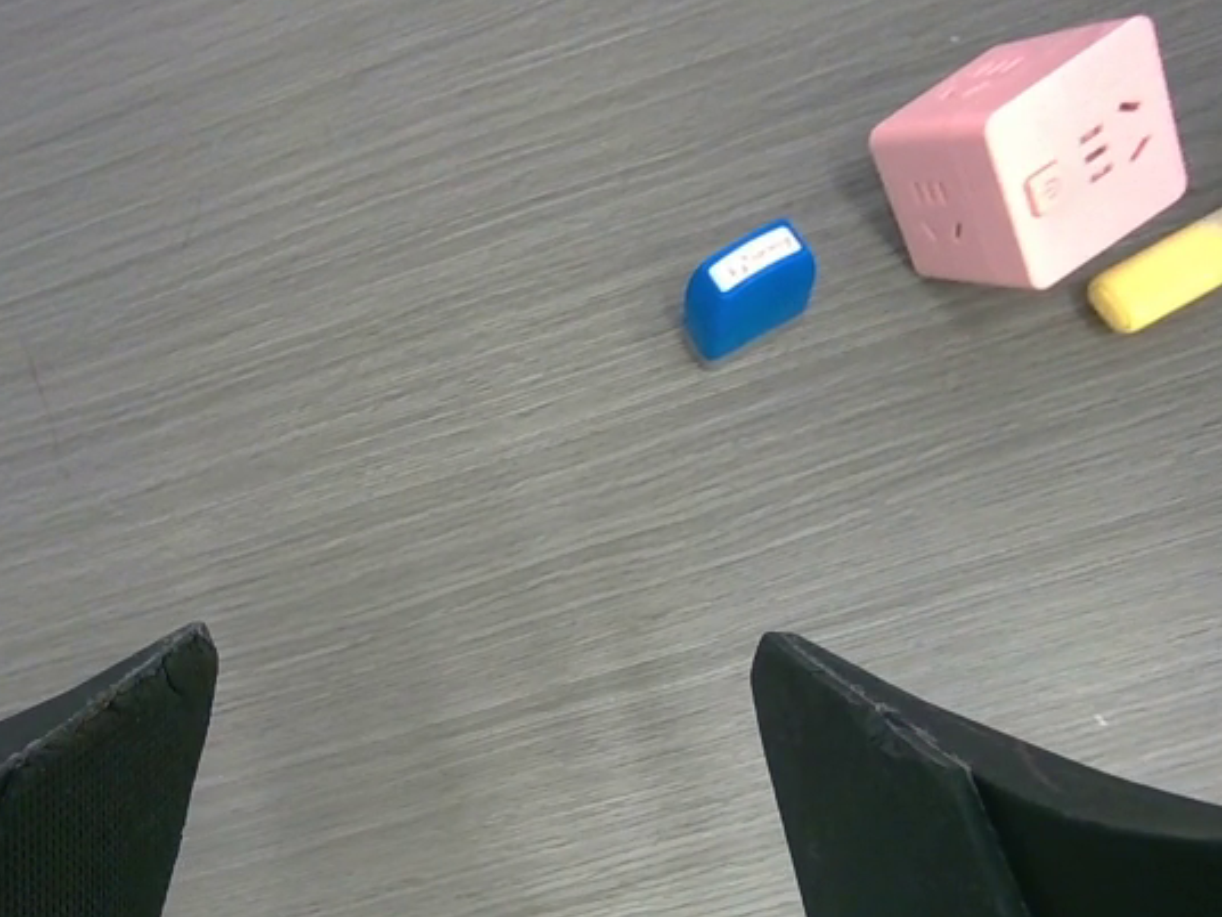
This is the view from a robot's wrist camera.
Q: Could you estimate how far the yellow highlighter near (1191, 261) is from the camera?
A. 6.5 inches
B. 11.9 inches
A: B
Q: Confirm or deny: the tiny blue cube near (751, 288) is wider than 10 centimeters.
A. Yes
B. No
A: B
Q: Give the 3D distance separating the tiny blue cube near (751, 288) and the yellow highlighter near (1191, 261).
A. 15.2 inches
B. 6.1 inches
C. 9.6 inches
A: B
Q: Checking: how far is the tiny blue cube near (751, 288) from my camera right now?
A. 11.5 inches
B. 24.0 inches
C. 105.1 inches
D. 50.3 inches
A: A
